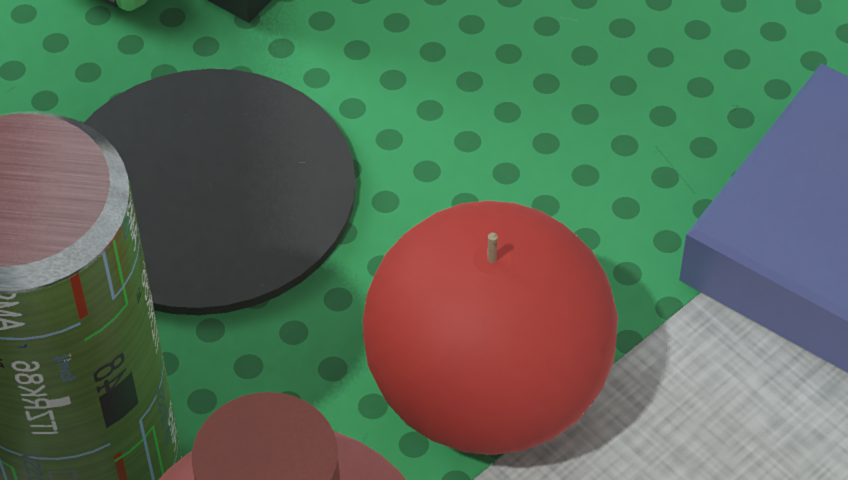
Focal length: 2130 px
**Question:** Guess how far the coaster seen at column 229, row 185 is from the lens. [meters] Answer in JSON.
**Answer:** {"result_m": 0.659}

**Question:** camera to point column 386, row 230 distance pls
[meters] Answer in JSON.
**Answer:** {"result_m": 0.654}

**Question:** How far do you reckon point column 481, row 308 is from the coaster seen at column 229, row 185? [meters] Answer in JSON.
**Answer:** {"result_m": 0.130}

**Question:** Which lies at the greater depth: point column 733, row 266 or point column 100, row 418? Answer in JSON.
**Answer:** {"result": "point column 733, row 266"}

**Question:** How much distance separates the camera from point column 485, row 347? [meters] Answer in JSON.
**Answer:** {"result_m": 0.559}

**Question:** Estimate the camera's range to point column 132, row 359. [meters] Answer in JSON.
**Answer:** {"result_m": 0.529}

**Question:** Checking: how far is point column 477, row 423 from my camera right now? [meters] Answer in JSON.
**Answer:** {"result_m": 0.568}

